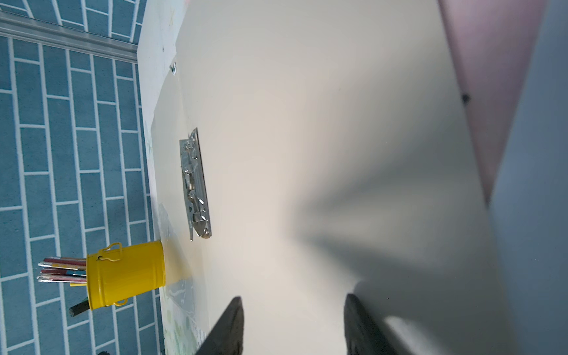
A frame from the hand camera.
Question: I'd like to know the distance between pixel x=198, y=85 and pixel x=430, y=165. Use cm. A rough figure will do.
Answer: roughly 20 centimetres

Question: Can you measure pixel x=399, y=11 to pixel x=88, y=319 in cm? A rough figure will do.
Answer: Best guess: 74 centimetres.

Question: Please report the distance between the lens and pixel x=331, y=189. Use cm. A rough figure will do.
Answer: 9 centimetres or so.

